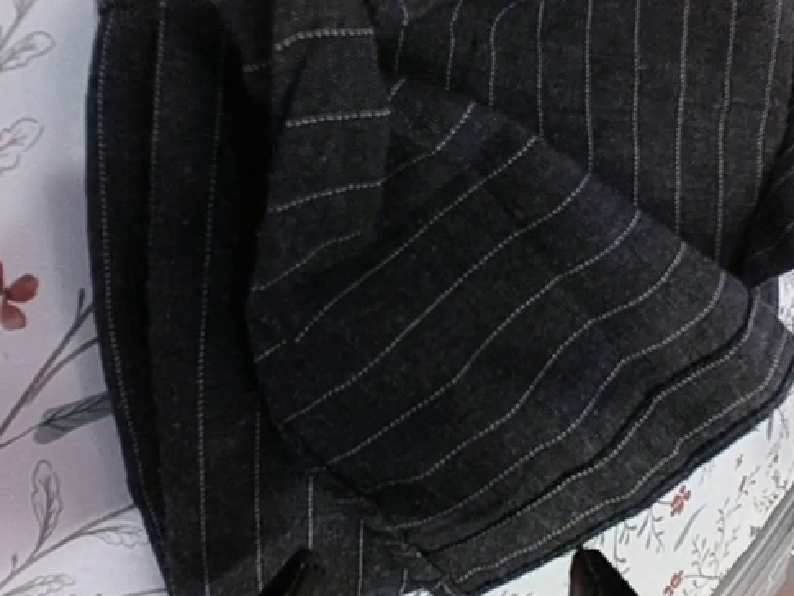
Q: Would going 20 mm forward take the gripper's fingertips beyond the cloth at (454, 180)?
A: nope
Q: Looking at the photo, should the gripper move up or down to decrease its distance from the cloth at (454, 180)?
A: up
